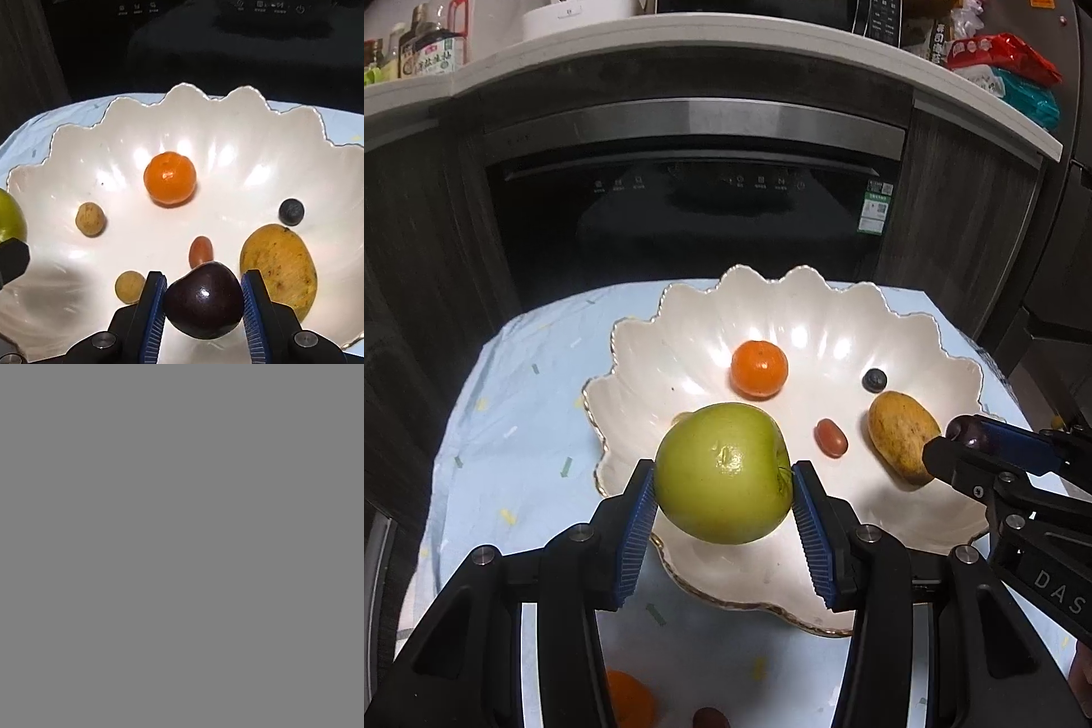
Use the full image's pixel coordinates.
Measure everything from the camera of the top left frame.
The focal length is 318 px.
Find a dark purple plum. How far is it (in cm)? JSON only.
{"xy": [204, 300], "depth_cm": 10.1}
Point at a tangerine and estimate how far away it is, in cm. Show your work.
Location: (170, 179)
Endpoints: (161, 153), (179, 206)
Size in the image = sqrt((179 - 161)^2 + (206 - 153)^2) = 56 px
True size ≈ 4.6 cm
Distance = focal length * true size / size in the image = 318 * 4.6 / 56 = 26.1 cm
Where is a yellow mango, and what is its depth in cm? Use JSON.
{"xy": [281, 261], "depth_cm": 18.7}
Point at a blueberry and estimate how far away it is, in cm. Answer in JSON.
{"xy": [291, 212], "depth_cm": 24.1}
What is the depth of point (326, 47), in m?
0.384
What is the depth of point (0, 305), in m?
0.160
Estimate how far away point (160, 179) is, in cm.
25.5
